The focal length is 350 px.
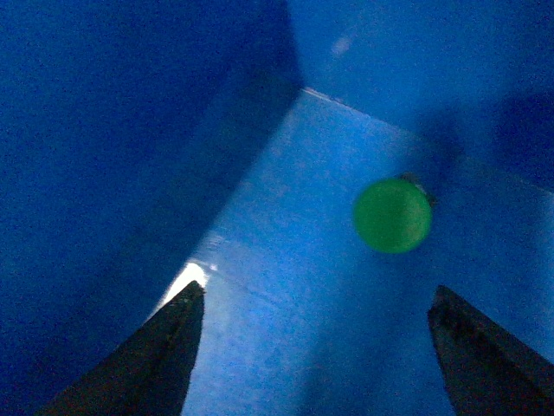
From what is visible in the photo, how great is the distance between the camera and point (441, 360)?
93 millimetres

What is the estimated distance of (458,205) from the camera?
0.270 metres

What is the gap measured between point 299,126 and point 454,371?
23.4 centimetres

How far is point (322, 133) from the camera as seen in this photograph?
28.6cm

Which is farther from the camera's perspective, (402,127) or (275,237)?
(402,127)

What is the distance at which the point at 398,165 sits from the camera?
0.917 ft

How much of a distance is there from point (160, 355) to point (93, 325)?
0.596 ft

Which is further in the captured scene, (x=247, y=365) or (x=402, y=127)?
(x=402, y=127)

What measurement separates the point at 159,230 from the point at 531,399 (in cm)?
22.9

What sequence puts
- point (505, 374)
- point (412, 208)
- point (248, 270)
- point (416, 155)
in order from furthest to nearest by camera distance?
point (416, 155) → point (248, 270) → point (412, 208) → point (505, 374)

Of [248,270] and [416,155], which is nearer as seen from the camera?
[248,270]

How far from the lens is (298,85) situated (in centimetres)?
30.3

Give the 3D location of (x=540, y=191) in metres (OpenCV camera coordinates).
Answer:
(0.210, -0.019, 0.279)

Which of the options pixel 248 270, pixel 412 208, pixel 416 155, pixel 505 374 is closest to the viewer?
pixel 505 374

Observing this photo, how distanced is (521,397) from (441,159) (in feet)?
0.804

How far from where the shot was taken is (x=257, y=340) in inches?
8.78

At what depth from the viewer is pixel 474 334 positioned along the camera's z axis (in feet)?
0.261

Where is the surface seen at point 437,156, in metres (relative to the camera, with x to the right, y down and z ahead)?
(0.127, -0.048, 0.283)

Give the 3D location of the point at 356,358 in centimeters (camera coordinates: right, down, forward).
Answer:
(4.7, 9.3, 22.2)

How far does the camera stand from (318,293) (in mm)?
238

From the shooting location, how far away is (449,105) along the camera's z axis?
0.247 meters

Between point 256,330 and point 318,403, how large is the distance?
0.189 feet

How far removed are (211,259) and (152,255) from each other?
41mm
